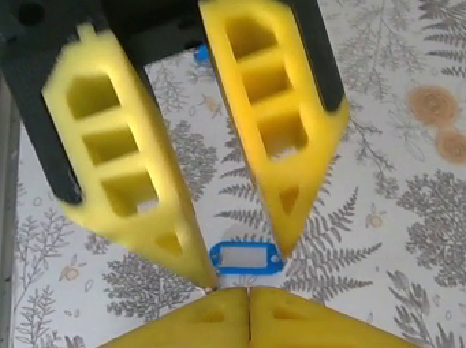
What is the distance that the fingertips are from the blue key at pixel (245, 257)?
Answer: Distance from the claw tips to the blue key at pixel (245, 257) is estimated at 260 mm.
